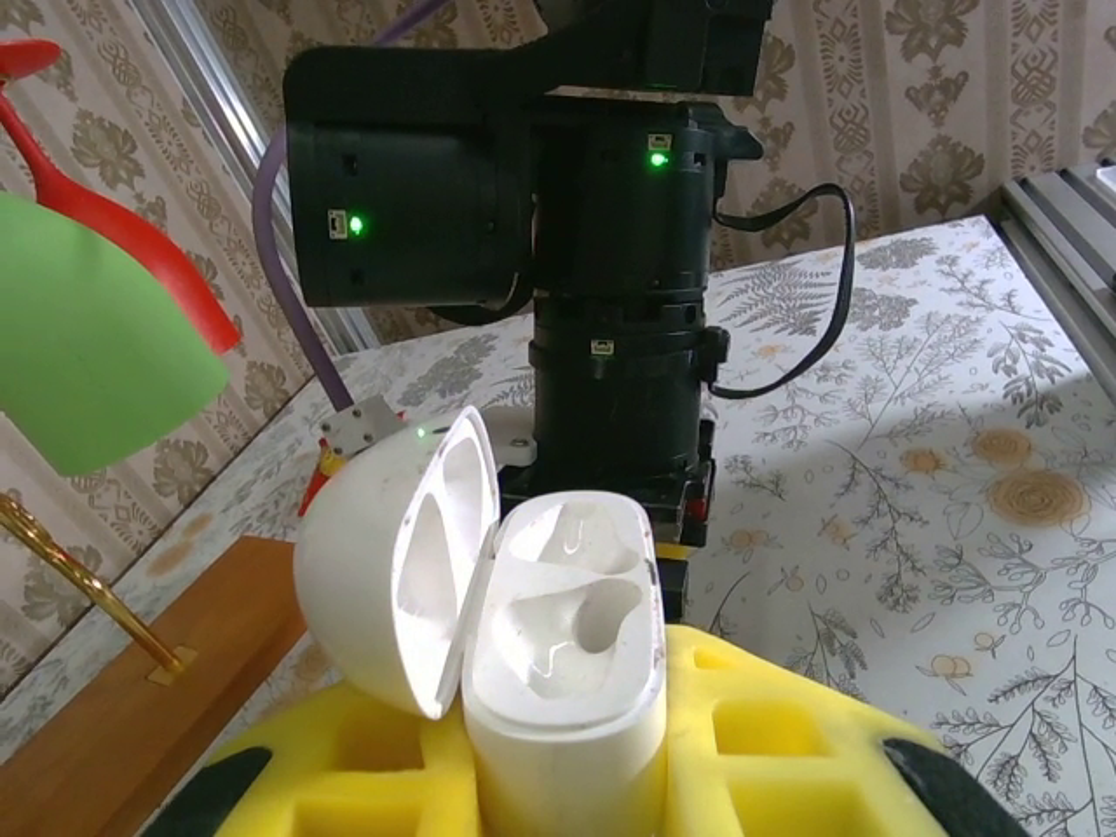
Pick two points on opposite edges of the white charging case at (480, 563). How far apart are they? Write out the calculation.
True span ≈ 4.7 cm
Opposite edges: (480, 417), (480, 801)
Span in the image = 801 - 417 = 384 px
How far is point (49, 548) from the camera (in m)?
0.372
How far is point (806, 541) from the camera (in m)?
0.348
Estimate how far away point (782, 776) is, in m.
0.056
